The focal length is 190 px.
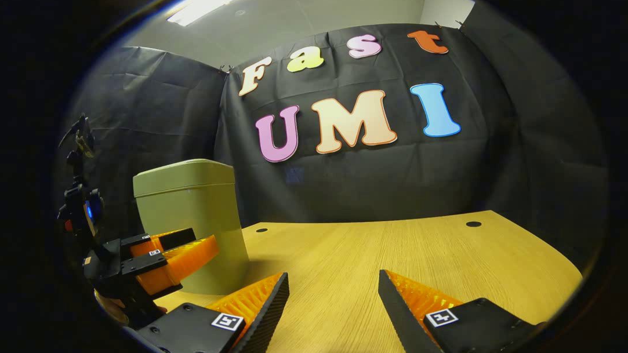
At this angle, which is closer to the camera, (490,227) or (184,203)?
(184,203)

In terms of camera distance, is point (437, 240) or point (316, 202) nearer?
point (437, 240)

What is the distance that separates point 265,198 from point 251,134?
41.6 centimetres

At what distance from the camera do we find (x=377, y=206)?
2.306ft

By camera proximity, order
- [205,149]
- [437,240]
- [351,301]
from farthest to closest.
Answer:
1. [205,149]
2. [437,240]
3. [351,301]

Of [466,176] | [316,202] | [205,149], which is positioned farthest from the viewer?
[205,149]

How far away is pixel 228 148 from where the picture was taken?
1.12 m

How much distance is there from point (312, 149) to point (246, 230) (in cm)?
51.7

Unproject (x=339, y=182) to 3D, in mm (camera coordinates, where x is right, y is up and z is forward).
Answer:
(104, -24, 773)

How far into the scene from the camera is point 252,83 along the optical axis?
1092mm

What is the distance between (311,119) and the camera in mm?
844

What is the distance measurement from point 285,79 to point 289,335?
3.909 ft

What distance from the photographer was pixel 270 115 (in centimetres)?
96.5

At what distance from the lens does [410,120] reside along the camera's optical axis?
64.6 cm

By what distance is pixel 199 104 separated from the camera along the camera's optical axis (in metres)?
1.04

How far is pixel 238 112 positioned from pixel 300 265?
1.10m

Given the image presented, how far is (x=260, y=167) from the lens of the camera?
97.9 centimetres

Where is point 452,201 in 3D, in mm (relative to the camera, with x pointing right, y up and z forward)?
(513, -84, 572)

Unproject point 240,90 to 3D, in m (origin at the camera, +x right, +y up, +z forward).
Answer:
(-0.505, 0.692, 1.132)

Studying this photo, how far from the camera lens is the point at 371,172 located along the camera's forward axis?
71.1 cm

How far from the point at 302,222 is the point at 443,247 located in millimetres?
639

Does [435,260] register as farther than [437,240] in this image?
No

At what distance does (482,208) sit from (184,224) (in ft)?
2.96
